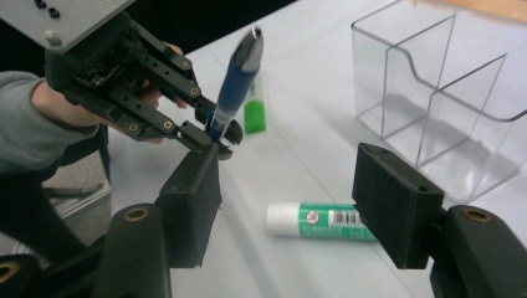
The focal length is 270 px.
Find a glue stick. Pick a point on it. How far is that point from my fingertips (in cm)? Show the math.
Where the fingertips would meet: at (284, 164), depth ≈ 11.2 cm
Glue stick: at (305, 220), depth ≈ 19.8 cm
Forward = object depth − fingertip depth = 19.8 − 11.2 = 8.6 cm
Right of the fingertips ≈ 2.2 cm
Down from the fingertips ≈ 4.6 cm
Distance = √(forward² + right² + down²) = √(8.6² + 2.2² + 4.6²) = 10.0 cm
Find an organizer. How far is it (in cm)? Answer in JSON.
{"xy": [440, 65], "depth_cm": 22.0}
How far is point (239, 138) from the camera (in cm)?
20.1
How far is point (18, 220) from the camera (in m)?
0.391
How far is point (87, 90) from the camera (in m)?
0.182
